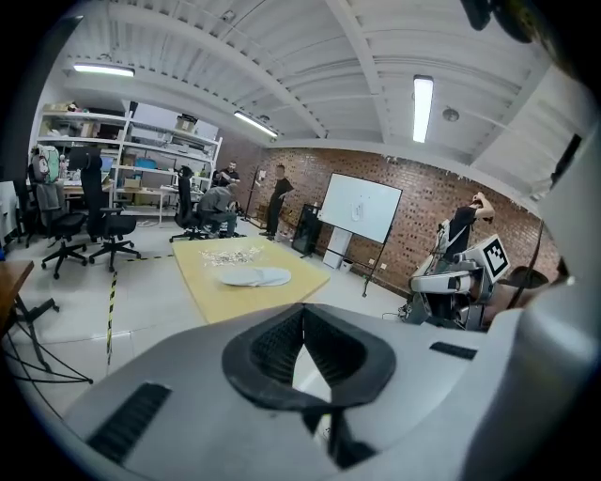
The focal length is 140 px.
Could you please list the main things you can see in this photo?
Table, whiteboard, office chairs, shelves, people, brick wall, robotic equipment
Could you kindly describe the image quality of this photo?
Wide fisheye view, slightly soft, dark corners
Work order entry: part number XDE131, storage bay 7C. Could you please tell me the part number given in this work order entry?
The part number given is XDE131.
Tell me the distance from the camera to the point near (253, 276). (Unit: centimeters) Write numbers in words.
fifty-two centimetres
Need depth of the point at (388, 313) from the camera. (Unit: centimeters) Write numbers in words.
one hundred seventy-one centimetres
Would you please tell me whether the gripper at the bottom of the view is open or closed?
The gripper looks partly open, with a gap between its dark fingers.
